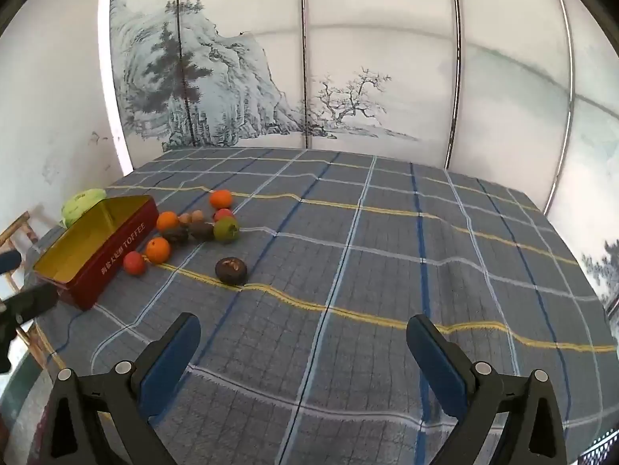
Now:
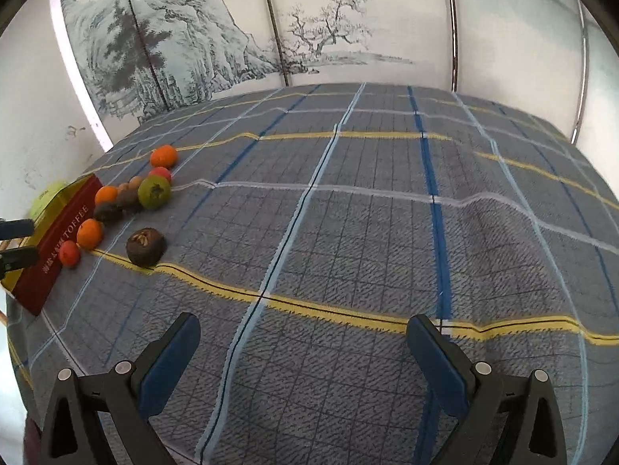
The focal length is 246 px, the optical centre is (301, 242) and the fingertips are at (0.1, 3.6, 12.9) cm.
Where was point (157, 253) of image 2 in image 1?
[244, 276]
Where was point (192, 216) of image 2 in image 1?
[265, 254]
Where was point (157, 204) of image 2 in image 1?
[229, 239]
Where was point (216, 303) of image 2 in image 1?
[298, 311]
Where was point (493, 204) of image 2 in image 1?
[459, 264]
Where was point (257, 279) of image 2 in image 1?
[323, 299]
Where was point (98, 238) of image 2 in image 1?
[167, 256]
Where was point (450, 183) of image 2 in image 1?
[433, 250]
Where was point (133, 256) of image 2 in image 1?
[225, 277]
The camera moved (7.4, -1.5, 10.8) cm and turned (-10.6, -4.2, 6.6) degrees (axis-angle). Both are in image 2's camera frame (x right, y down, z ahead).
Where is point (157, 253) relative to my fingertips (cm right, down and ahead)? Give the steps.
Match in image 1: (244, 276)
Lens distortion: too large to triangulate
Estimated depth: about 17.6 cm
Right of the camera: about -11.8 cm
Down from the camera: about 0.9 cm
Offset = (right, down, depth) - fingertips = (-11.8, 0.9, 17.6) - (0.1, 3.6, 12.9) = (-11.9, -2.7, 4.7) cm
Would the fingertips close on that exact spot? no
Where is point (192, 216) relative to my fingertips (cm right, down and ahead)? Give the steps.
Match in image 1: (265, 254)
Lens distortion: too large to triangulate
Estimated depth: about 21.1 cm
Right of the camera: about -10.1 cm
Down from the camera: about -2.5 cm
Offset = (right, down, depth) - fingertips = (-10.1, -2.5, 21.1) - (0.1, 3.6, 12.9) = (-10.2, -6.1, 8.2) cm
Would the fingertips close on that exact spot? no
